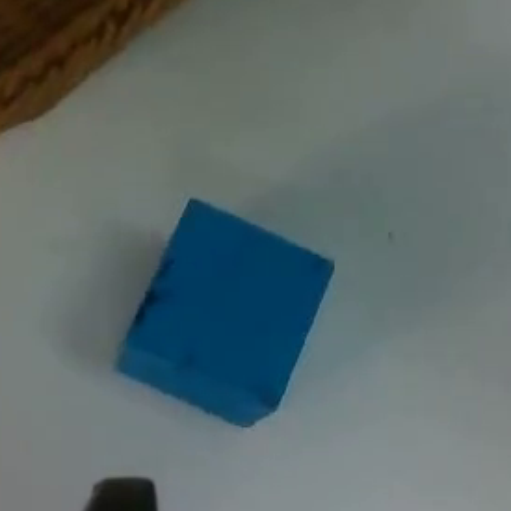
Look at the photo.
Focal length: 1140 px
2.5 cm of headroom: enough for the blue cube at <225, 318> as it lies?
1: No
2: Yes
1: No
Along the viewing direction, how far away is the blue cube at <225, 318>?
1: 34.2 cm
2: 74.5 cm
1: 34.2 cm
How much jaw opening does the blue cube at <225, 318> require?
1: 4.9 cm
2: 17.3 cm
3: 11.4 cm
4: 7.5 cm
1: 4.9 cm
